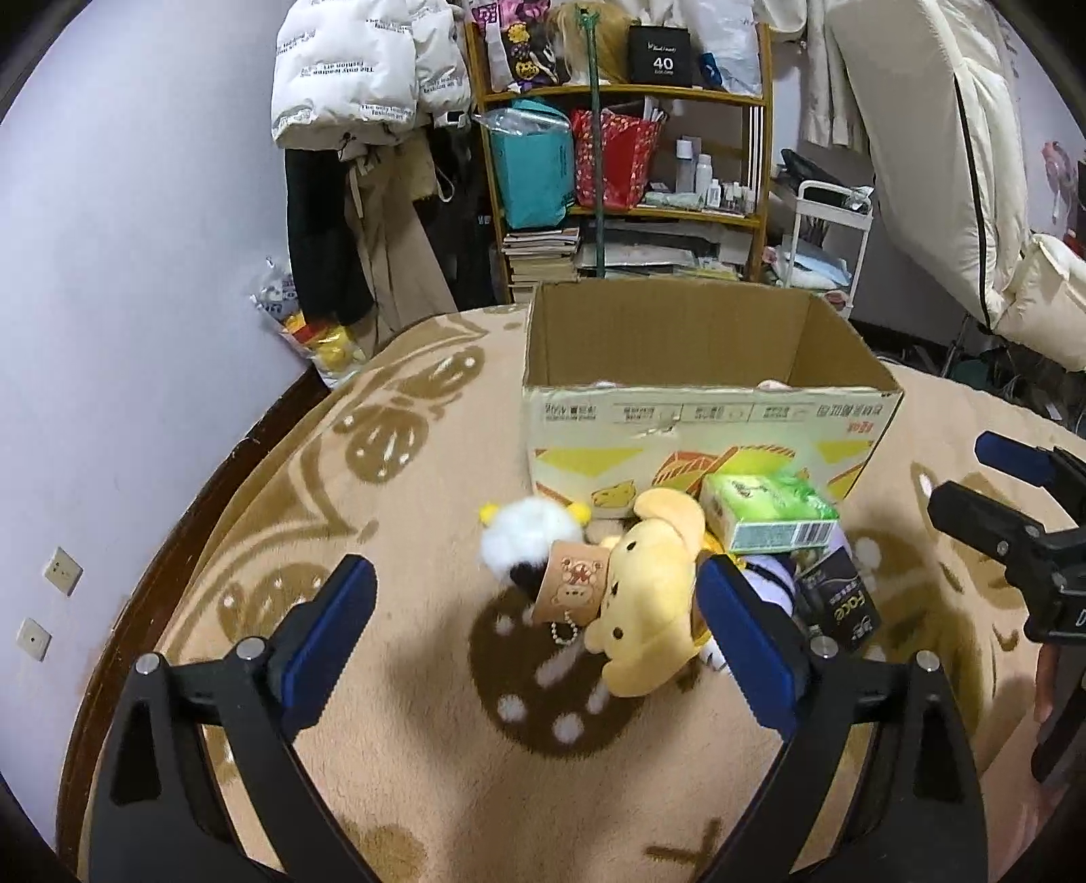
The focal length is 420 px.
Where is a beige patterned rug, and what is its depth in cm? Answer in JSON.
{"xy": [469, 749], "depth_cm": 18.2}
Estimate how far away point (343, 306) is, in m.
0.93
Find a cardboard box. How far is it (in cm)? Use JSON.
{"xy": [631, 412], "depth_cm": 20.8}
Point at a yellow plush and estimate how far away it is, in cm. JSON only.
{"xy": [643, 629], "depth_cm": 18.1}
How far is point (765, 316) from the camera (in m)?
0.31
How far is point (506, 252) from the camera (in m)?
1.00
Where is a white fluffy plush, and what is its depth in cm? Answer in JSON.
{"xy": [522, 532], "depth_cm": 22.7}
